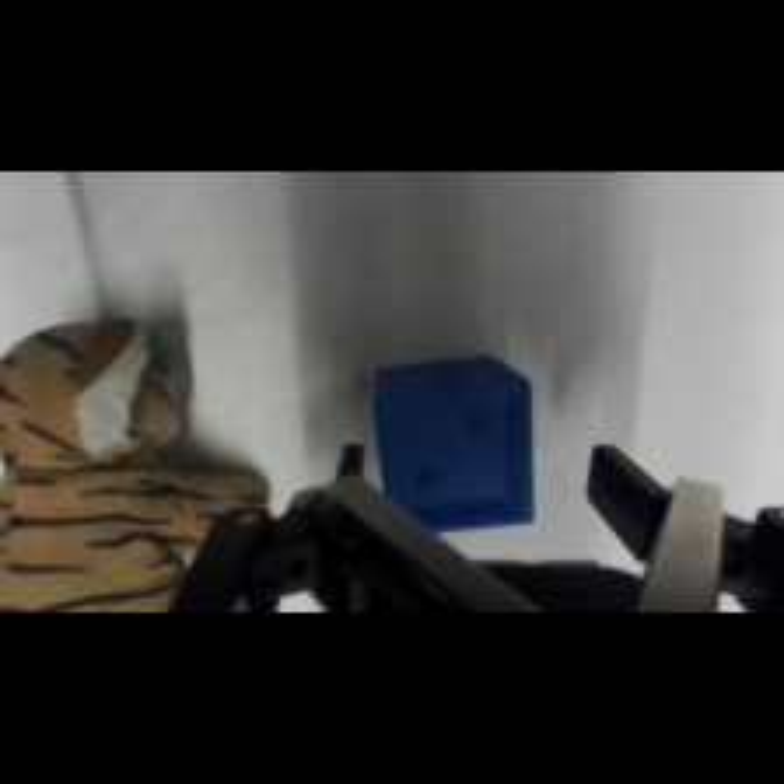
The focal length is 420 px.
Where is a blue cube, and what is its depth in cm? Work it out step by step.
Pixel: (456, 439)
Endpoints: (380, 447), (531, 442)
Apparent size = sqrt((531 - 380)**2 + (447 - 442)**2) = 151 px
Actual size ~ 5.4 cm
Distance = focal length * actual size / apparent size = 420 * 5.4 / 151 = 15.0 cm
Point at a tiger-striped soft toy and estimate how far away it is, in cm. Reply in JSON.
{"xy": [89, 519], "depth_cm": 14.4}
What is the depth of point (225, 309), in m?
0.18
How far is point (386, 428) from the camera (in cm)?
15.0
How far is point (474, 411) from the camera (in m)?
0.15
